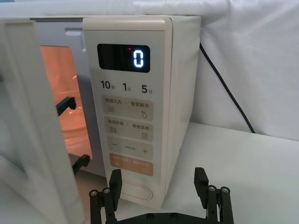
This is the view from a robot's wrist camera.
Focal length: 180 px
larger camera distance the button located at (136, 191) or point (281, 140): point (281, 140)
true distance point (278, 206) to the button located at (136, 191): 213 mm
measured depth of point (181, 98): 268 mm
